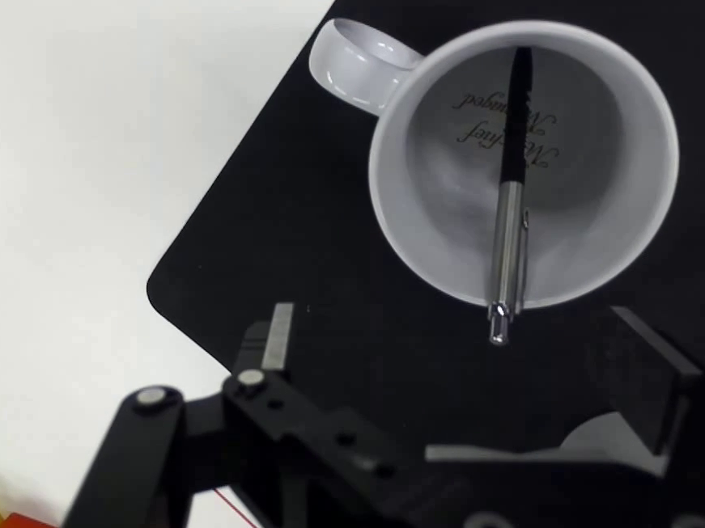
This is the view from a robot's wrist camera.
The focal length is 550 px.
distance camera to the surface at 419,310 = 30.4 centimeters
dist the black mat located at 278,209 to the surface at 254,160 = 2.9 centimeters
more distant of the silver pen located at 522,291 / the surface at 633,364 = The silver pen located at 522,291
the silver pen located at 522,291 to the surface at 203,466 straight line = 11.4 centimeters
